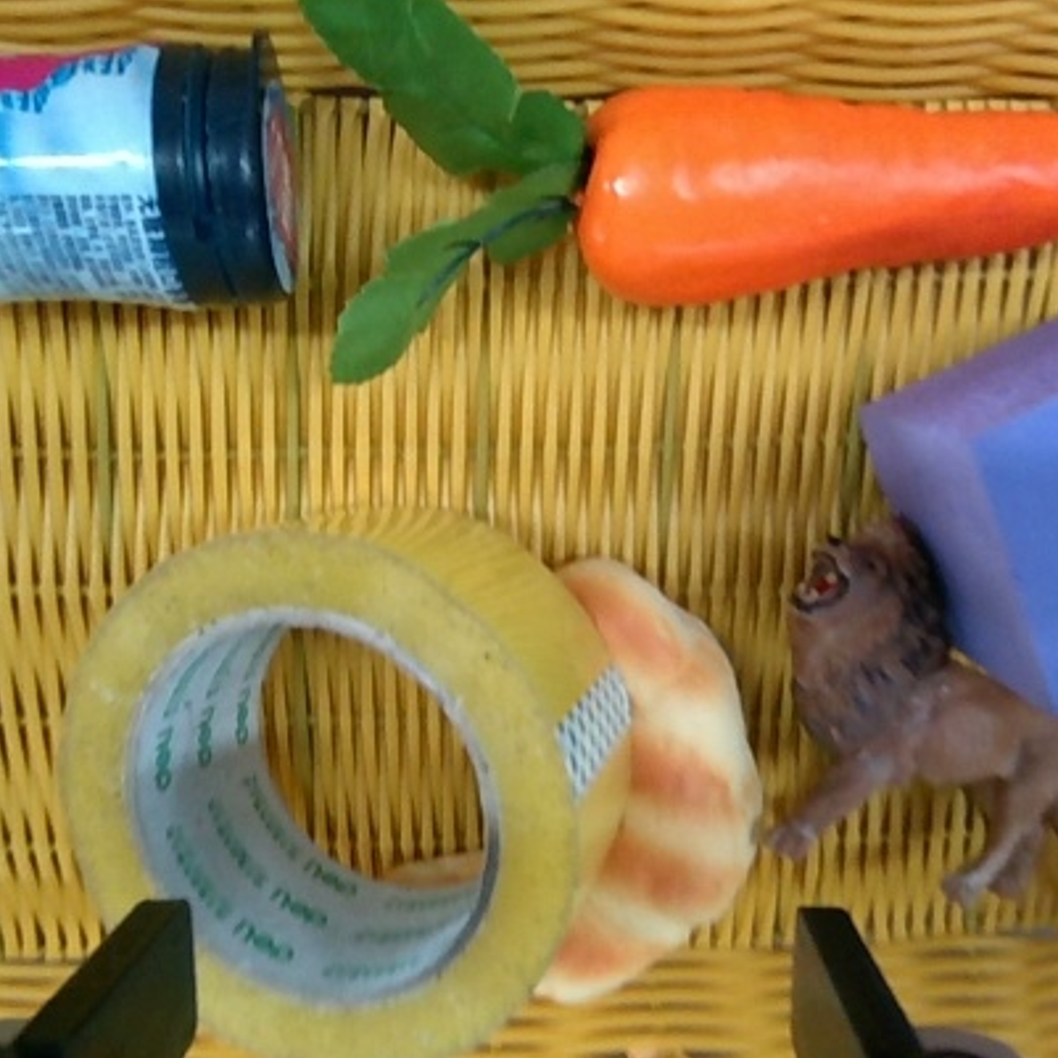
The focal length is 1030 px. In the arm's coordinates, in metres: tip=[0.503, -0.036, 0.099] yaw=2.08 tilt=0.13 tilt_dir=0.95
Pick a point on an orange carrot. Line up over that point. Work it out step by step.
Orange carrot: at (879, 188)
Going straight down, the gripper lands at: (503, 846)
Offset right in the picture ~ 0.078 m
Offset up in the picture ~ 0.120 m
Picture right, in the arm's axes = (cos(yaw), sin(yaw)) = (cos(2.08), sin(2.08)) = (-0.487, 0.873)
Picture up, in the arm's axes = (-sin(yaw), cos(yaw)) = (-0.873, -0.487)
Move = offset right * picture right + offset up * picture up = 0.078 * (-0.487, 0.873) + 0.120 * (-0.873, -0.487) = (-0.143, 0.010) m
Goal = tip + move = (0.503, -0.036) + (-0.143, 0.010) = (0.360, -0.026) m
Length of the move = sqrt((-0.143)**2 + 0.010**2) = 0.143 m
Already lined up (within 0.02 m)? 0.143 >= 0.02, so no
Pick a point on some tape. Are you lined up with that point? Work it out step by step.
Tape: at (354, 576)
Going straight down, the gripper lands at: (503, 846)
Offset right in the picture ~ -0.026 m
Offset up in the picture ~ 0.050 m
Picture right, in the arm's axes = (cos(yaw), sin(yaw)) = (cos(2.08), sin(2.08)) = (-0.487, 0.873)
Picture up, in the arm's axes = (-sin(yaw), cos(yaw)) = (-0.873, -0.487)
Move = offset right * picture right + offset up * picture up = -0.026 * (-0.487, 0.873) + 0.050 * (-0.873, -0.487) = (-0.031, -0.047) m
Goal = tip + move = (0.503, -0.036) + (-0.031, -0.047) = (0.472, -0.083) m
Length of the move = sqrt((-0.031)**2 + (-0.047)**2) = 0.056 m
Lined up (within 0.02 m)? 0.056 >= 0.02, so no
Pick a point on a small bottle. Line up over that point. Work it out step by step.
Small bottle: at (38, 172)
Going straight down, the gripper lands at: (503, 846)
Offset right in the picture ~ -0.078 m
Offset up in the picture ~ 0.121 m
Picture right, in the arm's axes = (cos(yaw), sin(yaw)) = (cos(2.08), sin(2.08)) = (-0.487, 0.873)
Picture up, in the arm's axes = (-sin(yaw), cos(yaw)) = (-0.873, -0.487)
Move = offset right * picture right + offset up * picture up = -0.078 * (-0.487, 0.873) + 0.121 * (-0.873, -0.487) = (-0.068, -0.127) m
Goal = tip + move = (0.503, -0.036) + (-0.068, -0.127) = (0.435, -0.163) m
Length of the move = sqrt((-0.068)**2 + (-0.127)**2) = 0.144 m
Already lined up (within 0.02 m)? 0.144 >= 0.02, so no
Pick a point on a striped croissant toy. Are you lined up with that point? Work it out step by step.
Striped croissant toy: at (674, 792)
Going straight down, the gripper lands at: (503, 846)
Offset right in the picture ~ 0.039 m
Offset up in the picture ~ -0.010 m (measured in the arm's xy plane; from this camera angle, the point appears above the landing spot)
Picture right, in the arm's axes = (cos(yaw), sin(yaw)) = (cos(2.08), sin(2.08)) = (-0.487, 0.873)
Picture up, in the arm's axes = (-sin(yaw), cos(yaw)) = (-0.873, -0.487)
Move = offset right * picture right + offset up * picture up = 0.039 * (-0.487, 0.873) + (-0.010) * (-0.873, -0.487) = (-0.010, 0.039) m
Goal = tip + move = (0.503, -0.036) + (-0.010, 0.039) = (0.493, 0.003) m
Length of the move = sqrt((-0.010)**2 + 0.039**2) = 0.040 m
Lined up (within 0.02 m)? 0.040 >= 0.02, so no
